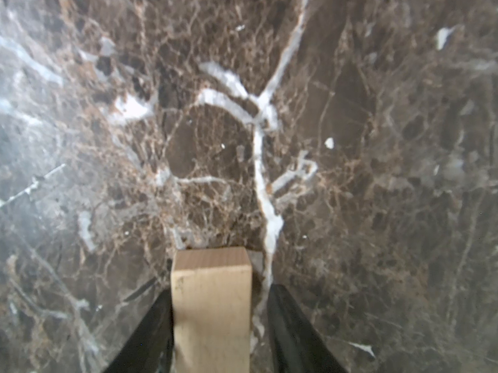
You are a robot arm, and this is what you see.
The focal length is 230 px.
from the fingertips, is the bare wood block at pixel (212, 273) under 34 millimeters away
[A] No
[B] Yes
B

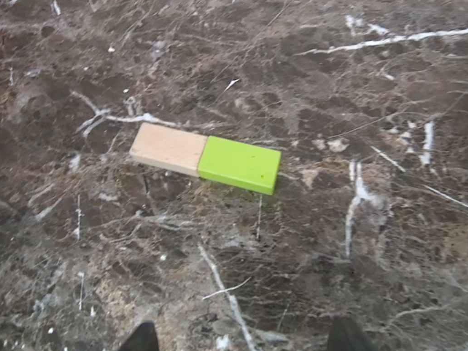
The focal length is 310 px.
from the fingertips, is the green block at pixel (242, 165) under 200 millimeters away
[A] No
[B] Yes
B

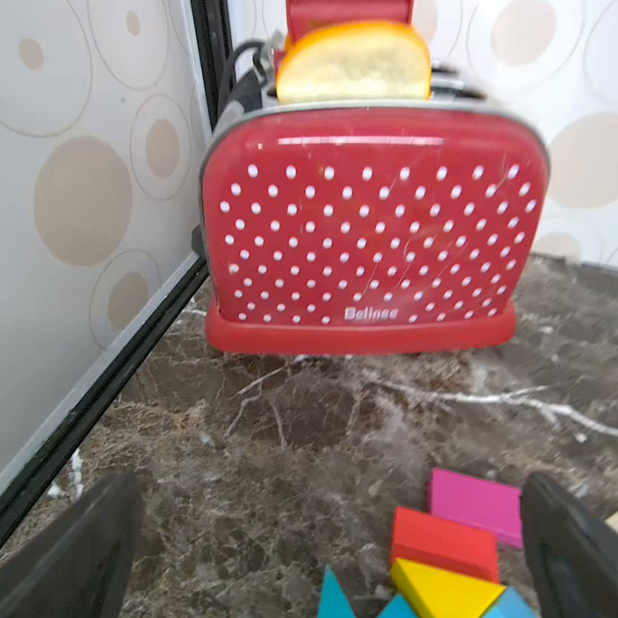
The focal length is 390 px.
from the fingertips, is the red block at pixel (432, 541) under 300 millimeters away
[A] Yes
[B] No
A

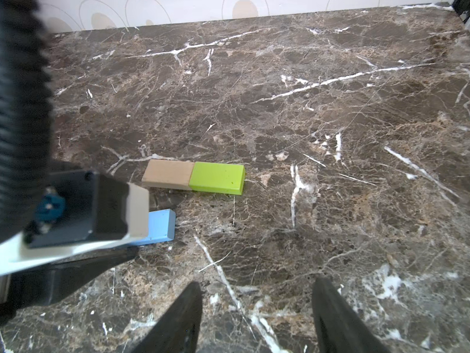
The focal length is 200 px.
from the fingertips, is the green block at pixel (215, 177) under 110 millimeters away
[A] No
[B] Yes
A

